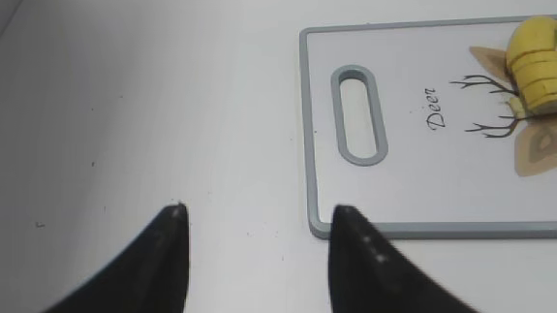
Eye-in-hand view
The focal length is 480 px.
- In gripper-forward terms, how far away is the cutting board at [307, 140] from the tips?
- About 26.6 cm.
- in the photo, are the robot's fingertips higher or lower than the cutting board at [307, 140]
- In the photo, the robot's fingertips appear lower than the cutting board at [307, 140].
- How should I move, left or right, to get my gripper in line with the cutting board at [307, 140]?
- My answer: right.
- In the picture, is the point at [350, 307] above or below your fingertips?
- The point at [350, 307] appears below the fingertips in the picture.
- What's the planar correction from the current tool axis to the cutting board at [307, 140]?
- Go 4.6 cm to the right and 8.9 cm down.
